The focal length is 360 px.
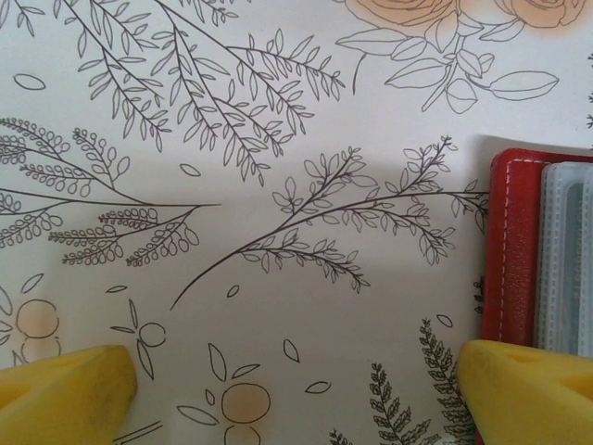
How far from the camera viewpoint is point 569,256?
0.091 meters

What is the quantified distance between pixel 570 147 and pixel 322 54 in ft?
0.248

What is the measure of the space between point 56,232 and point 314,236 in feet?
0.221

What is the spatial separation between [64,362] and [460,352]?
98mm

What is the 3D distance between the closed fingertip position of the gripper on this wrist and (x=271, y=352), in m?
0.010

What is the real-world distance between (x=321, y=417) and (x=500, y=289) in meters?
0.058

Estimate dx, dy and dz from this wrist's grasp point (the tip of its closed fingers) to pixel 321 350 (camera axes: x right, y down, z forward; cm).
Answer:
(0.4, 0.0, 0.3)

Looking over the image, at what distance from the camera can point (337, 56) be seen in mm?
99

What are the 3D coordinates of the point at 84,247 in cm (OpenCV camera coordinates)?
(-5.6, 0.6, 9.3)

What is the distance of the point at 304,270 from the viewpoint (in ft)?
0.318

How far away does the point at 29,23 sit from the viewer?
94 mm

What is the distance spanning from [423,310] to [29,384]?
0.302 ft

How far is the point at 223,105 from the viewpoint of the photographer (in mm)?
97

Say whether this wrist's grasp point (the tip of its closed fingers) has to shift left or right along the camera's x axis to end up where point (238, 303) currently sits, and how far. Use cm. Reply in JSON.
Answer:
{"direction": "left", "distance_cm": 1.8}

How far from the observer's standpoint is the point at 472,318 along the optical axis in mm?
99

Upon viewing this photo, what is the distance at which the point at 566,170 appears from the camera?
9.1 centimetres

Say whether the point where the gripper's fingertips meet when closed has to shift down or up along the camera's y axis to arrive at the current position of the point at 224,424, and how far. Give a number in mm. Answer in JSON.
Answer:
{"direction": "down", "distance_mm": 19}

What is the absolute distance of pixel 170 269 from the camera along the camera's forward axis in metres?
0.095

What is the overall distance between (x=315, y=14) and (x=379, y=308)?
8.2 centimetres

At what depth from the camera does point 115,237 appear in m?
0.094

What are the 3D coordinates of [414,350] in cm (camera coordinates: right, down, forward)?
(3.1, 3.5, 9.8)

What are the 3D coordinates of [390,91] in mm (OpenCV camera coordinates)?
(25, -36, 100)
